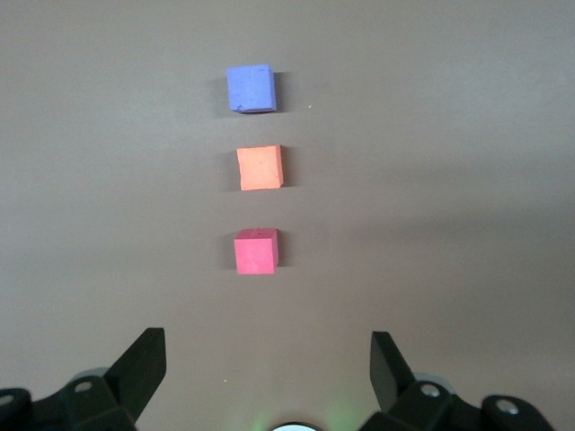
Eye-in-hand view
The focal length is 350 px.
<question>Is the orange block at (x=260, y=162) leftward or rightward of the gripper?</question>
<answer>Left, as far as I can tell.</answer>
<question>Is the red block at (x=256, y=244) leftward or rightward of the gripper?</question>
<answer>Left, as far as I can tell.</answer>
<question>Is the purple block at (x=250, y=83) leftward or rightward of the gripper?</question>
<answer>Left, as far as I can tell.</answer>
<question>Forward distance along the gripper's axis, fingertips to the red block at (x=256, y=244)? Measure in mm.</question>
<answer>The red block at (x=256, y=244): 381 millimeters.</answer>
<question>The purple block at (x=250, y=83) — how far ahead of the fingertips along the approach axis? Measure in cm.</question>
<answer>Around 34.9 centimeters to go.</answer>
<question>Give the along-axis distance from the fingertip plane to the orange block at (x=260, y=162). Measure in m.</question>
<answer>About 0.364 meters along the axis.</answer>
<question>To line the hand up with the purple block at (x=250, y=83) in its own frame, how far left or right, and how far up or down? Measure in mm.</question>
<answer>It's 47 millimeters left and 226 millimeters up.</answer>
